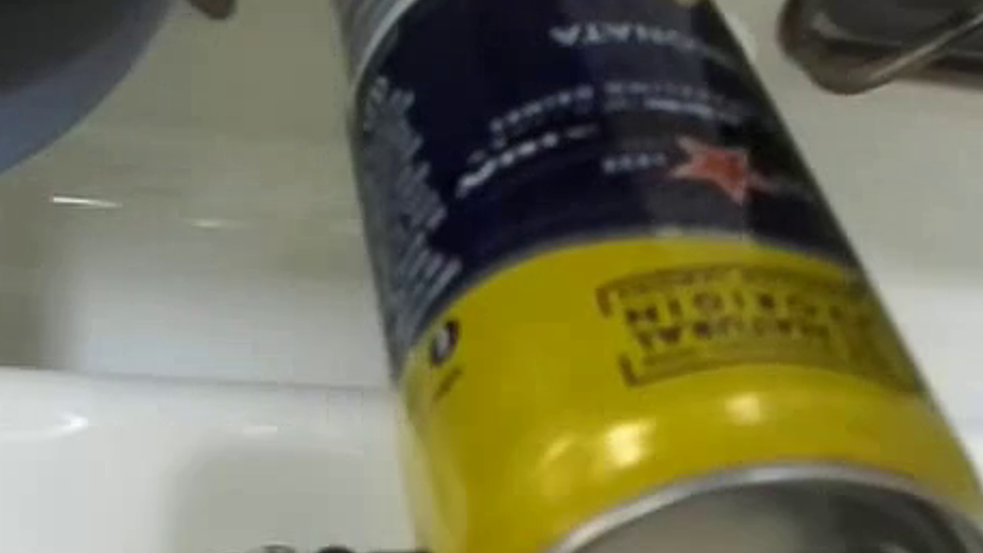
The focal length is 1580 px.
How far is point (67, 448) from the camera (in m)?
0.370
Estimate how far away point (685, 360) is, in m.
0.143
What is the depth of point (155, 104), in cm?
46.8
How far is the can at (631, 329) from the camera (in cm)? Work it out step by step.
Real size ≈ 4.9 cm
Edge pixels: (397, 388), (863, 272)
Size in pixels = √((863 − 397)² + (388 − 272)²) = 480 px
Distance = focal length × real size / size in pixels = 1580 × 4.9 / 480 = 16.1 cm
